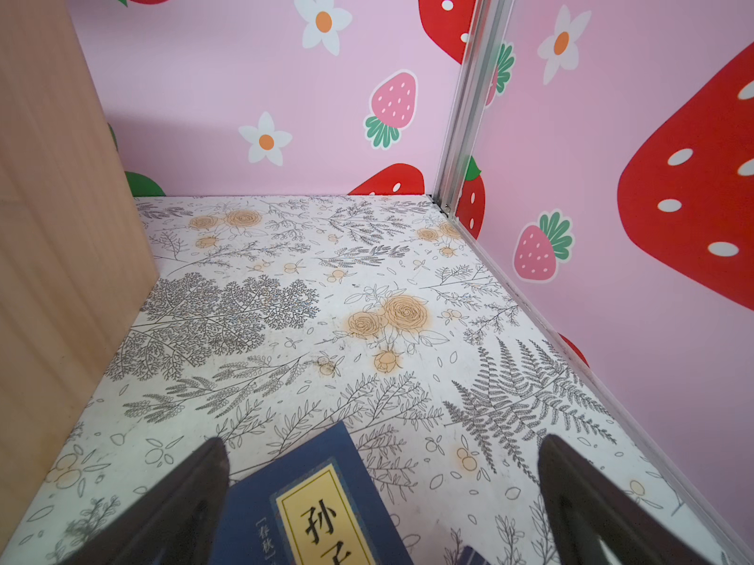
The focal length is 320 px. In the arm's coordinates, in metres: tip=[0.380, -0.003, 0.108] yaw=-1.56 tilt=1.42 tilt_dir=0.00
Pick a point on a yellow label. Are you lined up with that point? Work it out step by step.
Yellow label: pixel (327, 540)
Going straight down, the gripper lands at: (357, 559)
Offset right in the picture ≈ -0.015 m
Offset up in the picture ≈ 0.006 m
Picture right, in the arm's axes = (cos(yaw), sin(yaw)) = (cos(-1.56), sin(-1.56)) = (0.011, -1.000)
Picture up, in the arm's axes = (-sin(yaw), cos(yaw)) = (1.000, 0.011)
Move = offset right × picture right + offset up × picture up = -0.015 × (0.011, -1.000) + 0.006 × (1.000, 0.011) = (0.006, 0.015) m
Goal = tip + move = (0.380, -0.003) + (0.006, 0.015) = (0.386, 0.012) m
Length of the move = √(0.006² + 0.015²) = 0.016 m
Lined up (within 0.02 m)? 0.016 < 0.02, so yes
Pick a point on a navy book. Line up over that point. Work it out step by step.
Navy book: pixel (305, 512)
Going straight down, the gripper lands at: (357, 559)
Offset right in the picture ≈ -0.027 m
Offset up in the picture ≈ 0.015 m
Picture right, in the arm's axes = (cos(yaw), sin(yaw)) = (cos(-1.56), sin(-1.56)) = (0.011, -1.000)
Picture up, in the arm's axes = (-sin(yaw), cos(yaw)) = (1.000, 0.011)
Move = offset right × picture right + offset up × picture up = -0.027 × (0.011, -1.000) + 0.015 × (1.000, 0.011) = (0.015, 0.027) m
Goal = tip + move = (0.380, -0.003) + (0.015, 0.027) = (0.395, 0.024) m
Length of the move = √(0.015² + 0.027²) = 0.031 m
Lined up before the move (within 0.02 m)? 0.031 ≥ 0.02, so no
